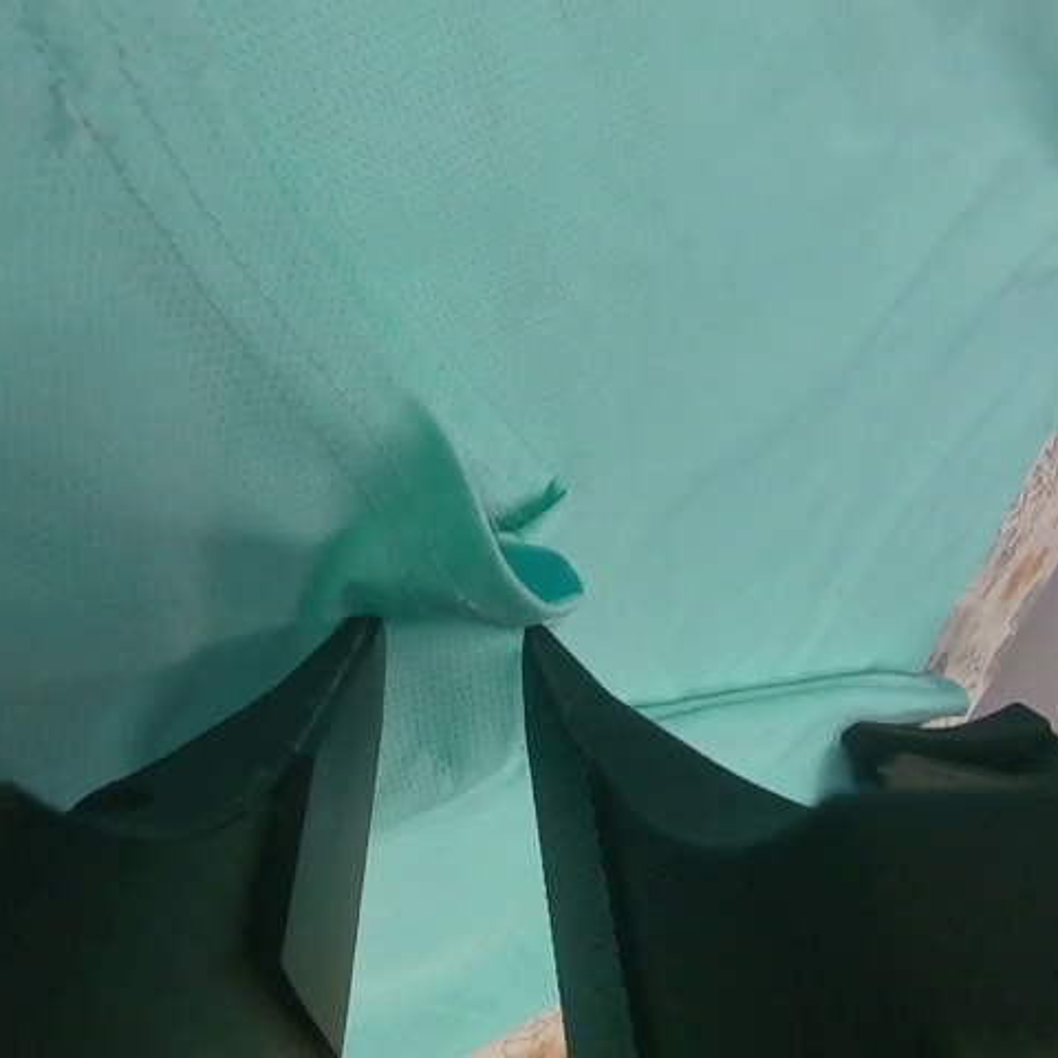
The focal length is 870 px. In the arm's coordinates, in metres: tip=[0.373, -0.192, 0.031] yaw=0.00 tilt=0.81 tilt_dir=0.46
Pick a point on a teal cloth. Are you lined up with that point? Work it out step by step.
Teal cloth: pixel (664, 329)
Going straight down, the gripper lands at: (415, 620)
Offset right in the image ≈ 0.072 m
Offset up in the image ≈ 0.037 m
Image right, in the arm's axes = (cos(yaw), sin(yaw)) = (cos(0.00), sin(0.00)) = (1.000, 0.000)
Image up, in the arm's axes = (-sin(yaw), cos(yaw)) = (0.000, 1.000)
Move = offset right × image right + offset up × image up = 0.072 × (1.000, 0.000) + 0.037 × (0.000, 1.000) = (0.072, 0.037) m
Goal = tip + move = (0.373, -0.192) + (0.072, 0.037) = (0.445, -0.155) m
Length of the move = √(0.072² + 0.037²) = 0.081 m
Lined up (within 0.02 m)? 0.081 ≥ 0.02, so no
